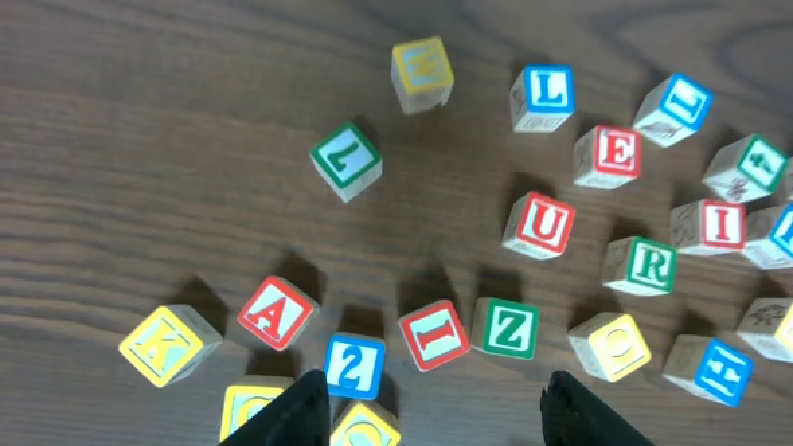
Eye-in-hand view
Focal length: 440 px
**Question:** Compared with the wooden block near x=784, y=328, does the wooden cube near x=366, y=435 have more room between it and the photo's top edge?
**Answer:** yes

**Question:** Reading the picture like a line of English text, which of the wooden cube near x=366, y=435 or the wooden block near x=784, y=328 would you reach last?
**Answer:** the wooden block

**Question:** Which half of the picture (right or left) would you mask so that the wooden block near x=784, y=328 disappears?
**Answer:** right

